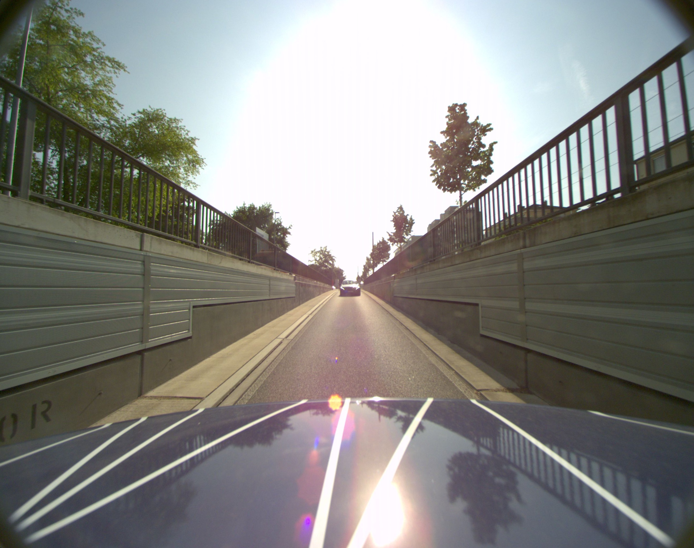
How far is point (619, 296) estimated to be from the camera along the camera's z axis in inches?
77.4

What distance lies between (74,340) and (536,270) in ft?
16.2

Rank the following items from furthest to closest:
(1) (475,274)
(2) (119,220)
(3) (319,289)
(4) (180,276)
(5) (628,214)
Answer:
(3) (319,289)
(1) (475,274)
(4) (180,276)
(2) (119,220)
(5) (628,214)

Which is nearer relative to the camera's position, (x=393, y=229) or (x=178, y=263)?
(x=178, y=263)

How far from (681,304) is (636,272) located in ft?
1.12

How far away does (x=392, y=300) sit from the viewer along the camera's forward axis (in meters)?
12.5

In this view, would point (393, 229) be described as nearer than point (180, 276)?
No

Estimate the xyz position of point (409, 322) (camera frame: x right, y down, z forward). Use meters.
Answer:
(2.14, 1.60, 8.54)

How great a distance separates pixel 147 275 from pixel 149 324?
64cm

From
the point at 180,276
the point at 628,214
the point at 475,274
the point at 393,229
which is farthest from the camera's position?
the point at 393,229

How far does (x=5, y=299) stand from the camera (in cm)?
189

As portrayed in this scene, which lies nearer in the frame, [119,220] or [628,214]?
[628,214]

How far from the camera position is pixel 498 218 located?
154 inches

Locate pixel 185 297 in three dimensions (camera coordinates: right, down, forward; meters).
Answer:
(-2.67, 0.34, 3.98)

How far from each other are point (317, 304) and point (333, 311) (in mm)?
2922

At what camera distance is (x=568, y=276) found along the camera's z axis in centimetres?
242

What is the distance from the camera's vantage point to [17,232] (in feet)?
6.62

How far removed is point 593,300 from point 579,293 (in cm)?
16

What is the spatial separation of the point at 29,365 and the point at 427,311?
6781mm

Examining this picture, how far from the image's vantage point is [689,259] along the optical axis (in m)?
1.56

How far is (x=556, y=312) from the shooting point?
253cm

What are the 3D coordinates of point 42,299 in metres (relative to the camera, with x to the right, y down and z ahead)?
(-2.67, 0.19, 2.13)

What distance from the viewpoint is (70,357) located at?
2329mm
